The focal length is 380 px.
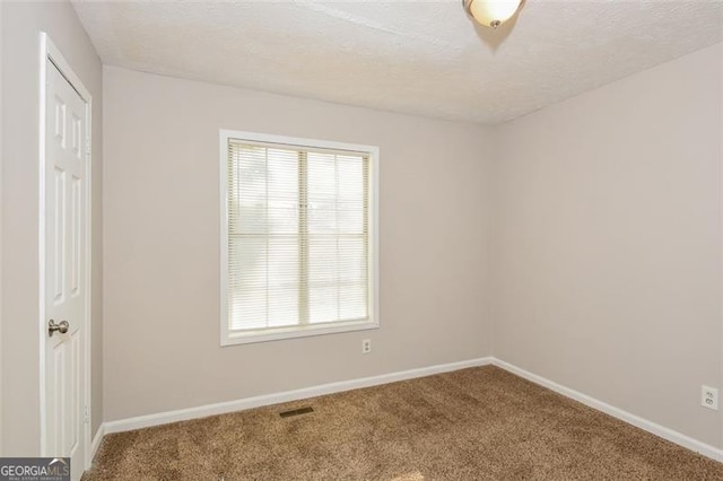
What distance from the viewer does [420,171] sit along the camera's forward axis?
378cm

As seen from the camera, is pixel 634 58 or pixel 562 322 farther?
pixel 562 322

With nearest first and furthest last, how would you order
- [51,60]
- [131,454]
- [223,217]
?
[51,60]
[131,454]
[223,217]

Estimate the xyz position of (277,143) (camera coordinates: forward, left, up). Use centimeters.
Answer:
(320, 70, 81)

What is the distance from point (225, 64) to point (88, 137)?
98 cm

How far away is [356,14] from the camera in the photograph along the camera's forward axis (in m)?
2.04

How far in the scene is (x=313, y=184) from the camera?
134 inches

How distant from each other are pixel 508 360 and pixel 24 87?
4164 millimetres

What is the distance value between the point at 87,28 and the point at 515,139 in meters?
3.55

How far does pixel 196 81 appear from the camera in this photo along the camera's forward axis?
2930 millimetres

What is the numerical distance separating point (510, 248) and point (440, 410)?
5.86ft

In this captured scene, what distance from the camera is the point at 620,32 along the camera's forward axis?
2217 millimetres

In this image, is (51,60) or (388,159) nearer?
(51,60)

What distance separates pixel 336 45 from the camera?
94.0 inches

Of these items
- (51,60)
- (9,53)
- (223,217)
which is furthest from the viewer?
(223,217)

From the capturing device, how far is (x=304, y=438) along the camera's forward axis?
8.66ft

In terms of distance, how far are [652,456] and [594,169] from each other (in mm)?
2039

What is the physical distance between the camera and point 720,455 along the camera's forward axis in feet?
7.64

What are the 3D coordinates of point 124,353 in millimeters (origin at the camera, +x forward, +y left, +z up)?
(2744, 1697, -814)

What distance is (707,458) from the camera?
92.9 inches

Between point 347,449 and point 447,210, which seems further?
point 447,210

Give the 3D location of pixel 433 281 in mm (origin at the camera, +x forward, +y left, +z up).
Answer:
(3869, -725, -417)

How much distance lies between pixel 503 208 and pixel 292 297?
235 cm
